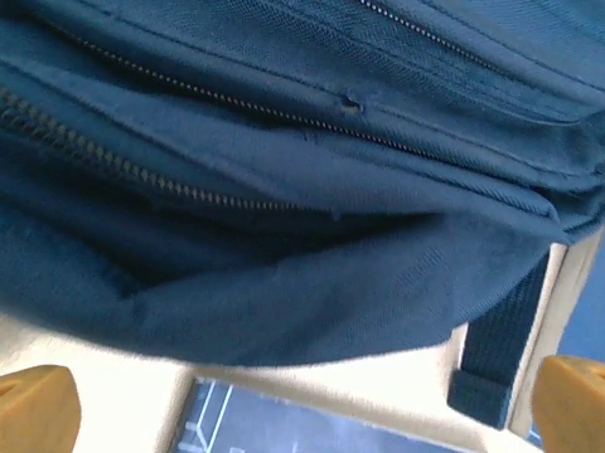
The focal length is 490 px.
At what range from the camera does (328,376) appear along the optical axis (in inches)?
6.60

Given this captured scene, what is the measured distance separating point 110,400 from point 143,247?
0.06m

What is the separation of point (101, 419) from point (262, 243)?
0.07m

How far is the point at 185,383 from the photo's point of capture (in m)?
0.15

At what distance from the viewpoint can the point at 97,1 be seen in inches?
3.51

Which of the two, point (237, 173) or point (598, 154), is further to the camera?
point (598, 154)

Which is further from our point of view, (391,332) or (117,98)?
(391,332)

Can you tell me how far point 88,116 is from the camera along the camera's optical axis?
84 mm

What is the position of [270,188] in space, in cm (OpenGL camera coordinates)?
(-0.6, 0.7, -9.5)

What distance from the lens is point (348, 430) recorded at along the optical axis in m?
0.16

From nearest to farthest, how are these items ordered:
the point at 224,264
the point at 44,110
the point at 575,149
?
the point at 44,110
the point at 224,264
the point at 575,149

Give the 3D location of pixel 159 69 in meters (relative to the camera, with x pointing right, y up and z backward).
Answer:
(-0.029, 0.032, -0.098)

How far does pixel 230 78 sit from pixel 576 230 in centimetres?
11.6

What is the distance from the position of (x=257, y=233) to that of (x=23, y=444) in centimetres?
6.0

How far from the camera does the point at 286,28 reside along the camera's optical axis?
10.3 centimetres

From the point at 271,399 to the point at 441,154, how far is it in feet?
0.29

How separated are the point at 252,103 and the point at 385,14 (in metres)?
0.04

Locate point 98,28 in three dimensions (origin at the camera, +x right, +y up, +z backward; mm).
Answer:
(-39, 38, -91)

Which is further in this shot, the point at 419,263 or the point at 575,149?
the point at 575,149

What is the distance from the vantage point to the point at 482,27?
117 millimetres

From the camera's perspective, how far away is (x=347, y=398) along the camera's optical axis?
6.71 inches

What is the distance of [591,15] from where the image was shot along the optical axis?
0.461 ft

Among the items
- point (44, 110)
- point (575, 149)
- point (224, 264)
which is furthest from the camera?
point (575, 149)
